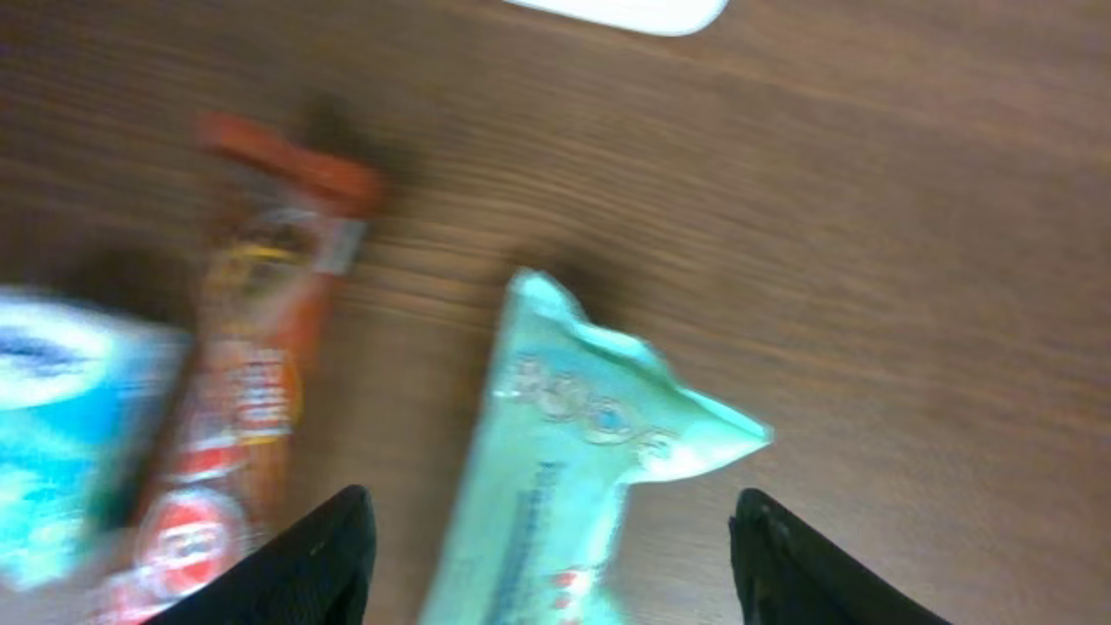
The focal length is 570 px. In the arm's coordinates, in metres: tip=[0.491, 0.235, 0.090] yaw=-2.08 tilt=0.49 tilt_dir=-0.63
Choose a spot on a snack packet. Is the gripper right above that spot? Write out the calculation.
Snack packet: pixel (596, 426)
Spot straight below the gripper: (536, 450)
Error right in the picture ~ 0.016 m
Error up in the picture ~ 0.007 m
Picture right, in the arm's axes = (cos(yaw), sin(yaw)) = (cos(-2.08), sin(-2.08)) = (-0.487, -0.873)
Picture up, in the arm's axes = (-sin(yaw), cos(yaw)) = (0.873, -0.487)
Move = error right * picture right + error up * picture up = 0.016 * (-0.487, -0.873) + 0.007 * (0.873, -0.487) = (-0.002, -0.017) m
Target = tip + move = (0.491, 0.235) + (-0.002, -0.017) = (0.489, 0.218) m
Length of the move = sqrt((-0.002)**2 + (-0.017)**2) = 0.017 m
Lined up (within 0.02 m)? 0.017 < 0.02, so yes
